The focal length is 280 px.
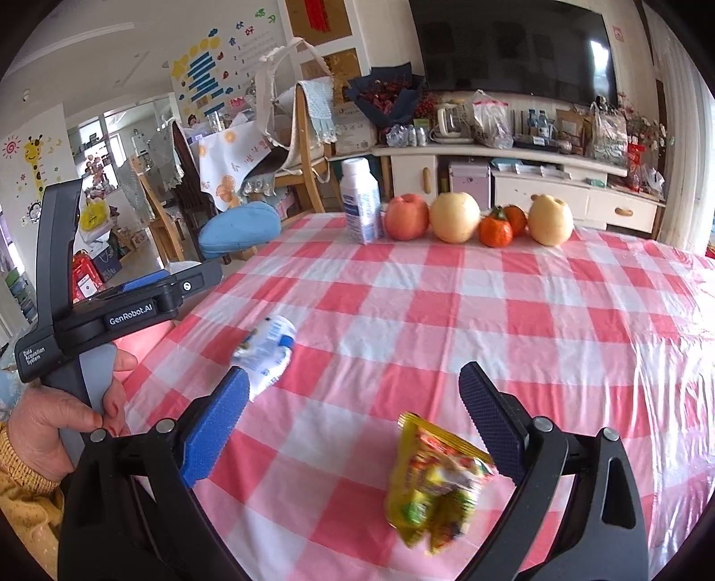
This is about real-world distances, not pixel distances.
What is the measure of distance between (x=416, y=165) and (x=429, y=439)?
140.1cm

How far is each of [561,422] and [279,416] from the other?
0.24 metres

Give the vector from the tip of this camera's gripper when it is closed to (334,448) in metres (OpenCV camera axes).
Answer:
(-0.016, 0.084, 0.057)

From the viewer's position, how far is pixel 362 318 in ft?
0.99

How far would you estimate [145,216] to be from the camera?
4.515 feet

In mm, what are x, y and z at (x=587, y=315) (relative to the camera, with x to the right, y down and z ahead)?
(268, 27, 228)

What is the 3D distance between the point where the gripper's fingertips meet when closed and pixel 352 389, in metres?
0.11

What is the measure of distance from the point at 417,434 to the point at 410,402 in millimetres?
46

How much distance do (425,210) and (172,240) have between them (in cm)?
175.4

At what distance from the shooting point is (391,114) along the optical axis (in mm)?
1224

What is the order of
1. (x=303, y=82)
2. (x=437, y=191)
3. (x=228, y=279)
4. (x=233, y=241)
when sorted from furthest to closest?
(x=437, y=191) > (x=303, y=82) > (x=233, y=241) > (x=228, y=279)

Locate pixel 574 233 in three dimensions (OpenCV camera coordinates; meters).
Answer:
(0.395, -0.105, 0.364)

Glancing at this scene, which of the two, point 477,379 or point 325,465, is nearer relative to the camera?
point 477,379

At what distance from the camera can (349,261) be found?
0.41 m

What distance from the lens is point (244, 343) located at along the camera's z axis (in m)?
0.26

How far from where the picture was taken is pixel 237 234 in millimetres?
755

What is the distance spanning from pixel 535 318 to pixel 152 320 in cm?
33.0

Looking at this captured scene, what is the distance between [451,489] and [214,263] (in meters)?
0.21

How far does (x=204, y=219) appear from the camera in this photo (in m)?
1.61

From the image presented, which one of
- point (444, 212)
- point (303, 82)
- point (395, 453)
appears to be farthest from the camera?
point (303, 82)

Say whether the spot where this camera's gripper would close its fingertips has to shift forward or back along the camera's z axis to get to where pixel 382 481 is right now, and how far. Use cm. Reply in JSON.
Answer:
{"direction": "forward", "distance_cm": 3.0}

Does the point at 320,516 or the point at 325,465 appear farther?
the point at 325,465

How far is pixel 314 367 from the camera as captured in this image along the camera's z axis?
0.845 feet

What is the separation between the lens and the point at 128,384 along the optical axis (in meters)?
0.26

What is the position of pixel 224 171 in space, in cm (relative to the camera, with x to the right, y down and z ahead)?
(-67.3, -62.6, 122.0)

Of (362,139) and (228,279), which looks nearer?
(228,279)

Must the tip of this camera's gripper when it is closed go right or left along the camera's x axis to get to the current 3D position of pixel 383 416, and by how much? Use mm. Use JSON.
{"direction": "right", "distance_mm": 23}
